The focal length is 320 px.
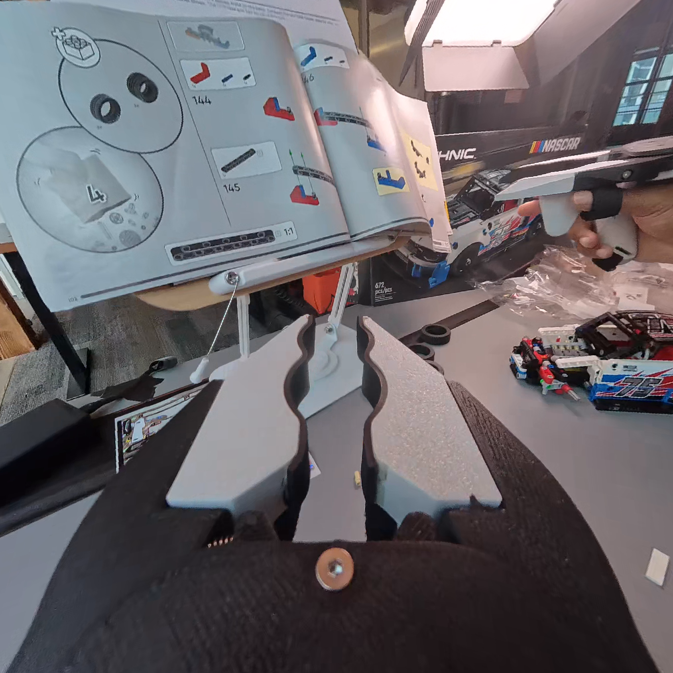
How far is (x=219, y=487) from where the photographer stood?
0.213ft

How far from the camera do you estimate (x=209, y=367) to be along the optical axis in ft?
1.50

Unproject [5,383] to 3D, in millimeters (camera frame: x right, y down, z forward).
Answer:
(-1728, 251, 1674)

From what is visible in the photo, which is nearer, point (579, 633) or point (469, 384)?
point (579, 633)

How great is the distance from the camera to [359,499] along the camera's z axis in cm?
26.3

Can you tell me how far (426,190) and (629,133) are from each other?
13.685ft

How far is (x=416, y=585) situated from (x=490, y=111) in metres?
0.65

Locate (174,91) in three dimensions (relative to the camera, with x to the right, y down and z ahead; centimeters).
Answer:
(-12.6, -18.9, 25.7)

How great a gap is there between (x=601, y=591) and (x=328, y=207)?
1.010ft

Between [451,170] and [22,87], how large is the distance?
0.50 m

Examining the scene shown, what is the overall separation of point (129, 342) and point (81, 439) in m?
1.99

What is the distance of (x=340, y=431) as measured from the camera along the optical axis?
1.090 ft

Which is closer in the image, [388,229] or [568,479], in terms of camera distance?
[568,479]

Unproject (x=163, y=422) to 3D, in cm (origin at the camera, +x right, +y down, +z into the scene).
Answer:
(-19.5, 9.8, 35.9)

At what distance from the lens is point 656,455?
28.2 centimetres

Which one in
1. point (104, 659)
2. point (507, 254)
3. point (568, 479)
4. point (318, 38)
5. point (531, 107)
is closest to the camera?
point (104, 659)

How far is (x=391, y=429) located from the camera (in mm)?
79

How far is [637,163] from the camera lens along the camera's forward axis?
27.2cm

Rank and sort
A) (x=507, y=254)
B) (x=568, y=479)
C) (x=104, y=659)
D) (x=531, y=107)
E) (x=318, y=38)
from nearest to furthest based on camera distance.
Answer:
(x=104, y=659) < (x=568, y=479) < (x=318, y=38) < (x=531, y=107) < (x=507, y=254)

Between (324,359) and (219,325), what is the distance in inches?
77.26

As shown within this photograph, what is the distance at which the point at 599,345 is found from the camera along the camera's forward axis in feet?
1.15

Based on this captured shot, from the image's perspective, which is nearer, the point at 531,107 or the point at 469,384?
the point at 469,384

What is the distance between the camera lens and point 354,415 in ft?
1.15
